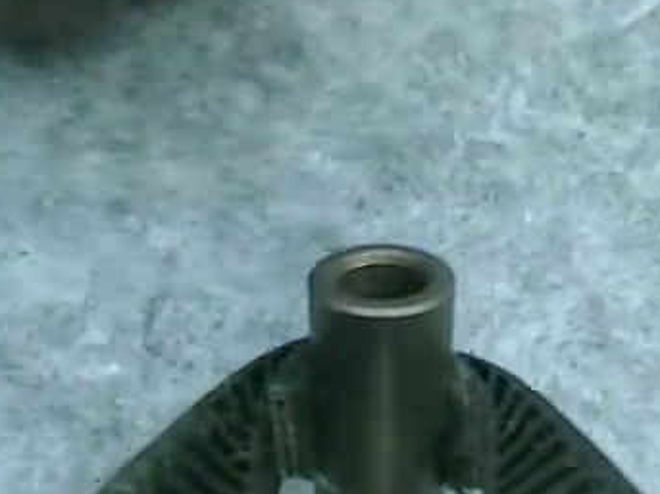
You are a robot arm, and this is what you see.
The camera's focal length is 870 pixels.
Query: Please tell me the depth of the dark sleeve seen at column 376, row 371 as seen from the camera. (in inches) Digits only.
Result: 4.1
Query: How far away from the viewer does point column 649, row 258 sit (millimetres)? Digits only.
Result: 138
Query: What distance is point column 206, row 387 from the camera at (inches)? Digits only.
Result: 5.8
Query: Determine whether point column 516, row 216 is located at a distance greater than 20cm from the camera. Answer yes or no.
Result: no
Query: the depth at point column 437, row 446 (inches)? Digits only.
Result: 4.4
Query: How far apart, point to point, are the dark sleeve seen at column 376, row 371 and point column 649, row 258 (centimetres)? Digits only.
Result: 5.8
